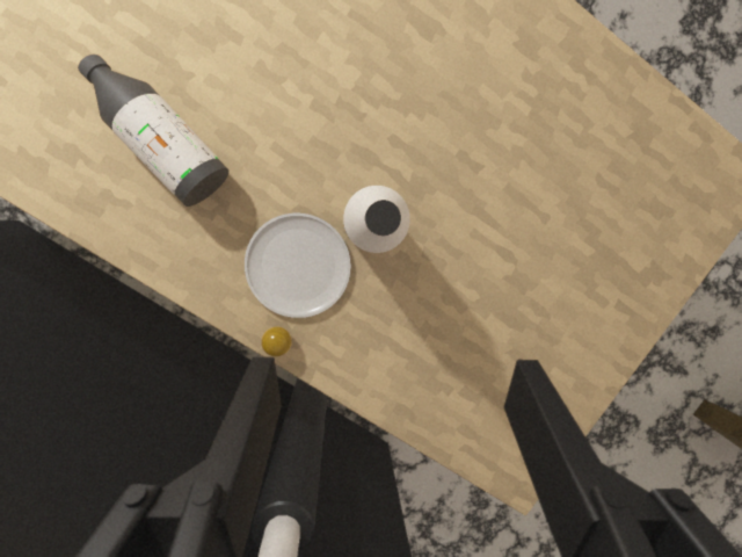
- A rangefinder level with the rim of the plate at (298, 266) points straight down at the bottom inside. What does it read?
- approximately 0.8 cm
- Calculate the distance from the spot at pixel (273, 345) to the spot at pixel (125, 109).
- approximately 31.4 cm
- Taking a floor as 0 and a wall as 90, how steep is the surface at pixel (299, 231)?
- approximately 4°
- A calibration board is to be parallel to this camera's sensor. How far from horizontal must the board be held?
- approximately 8°
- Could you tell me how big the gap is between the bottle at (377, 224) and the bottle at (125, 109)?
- approximately 15.2 cm
